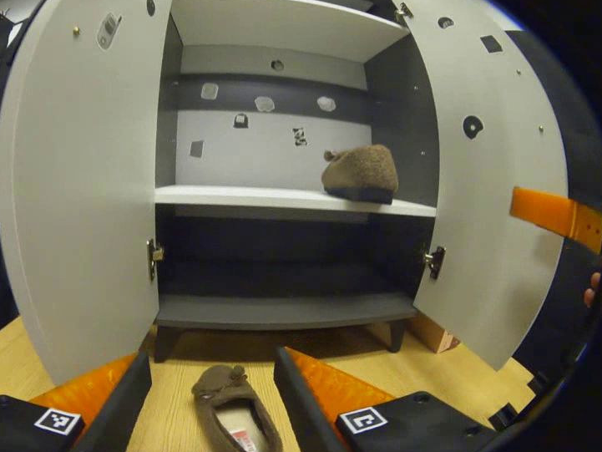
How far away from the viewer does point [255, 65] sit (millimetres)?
I'd say 563 millimetres.
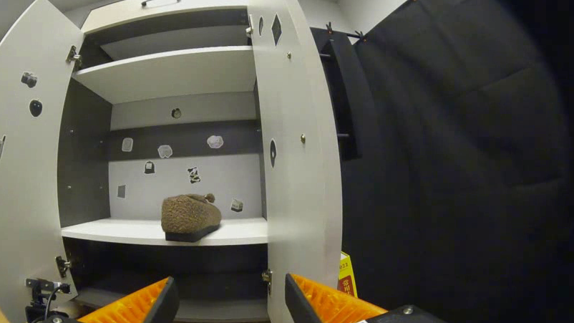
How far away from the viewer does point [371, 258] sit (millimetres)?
I'd say 881 millimetres.
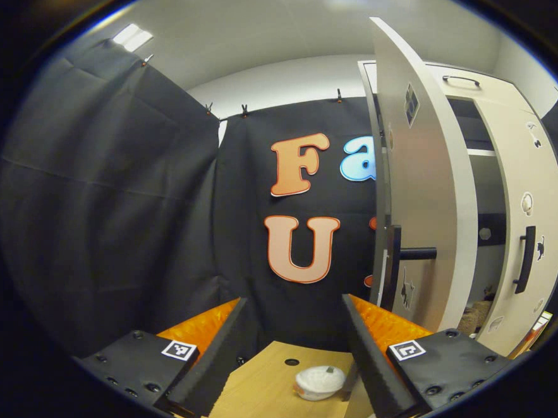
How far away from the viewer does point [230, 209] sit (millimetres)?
I'd say 975 millimetres.
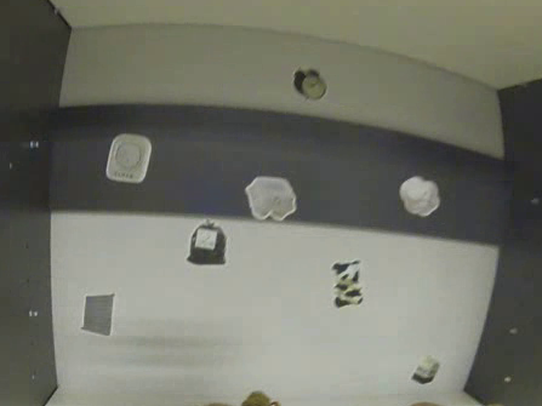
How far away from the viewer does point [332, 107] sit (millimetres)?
I'd say 353 millimetres.
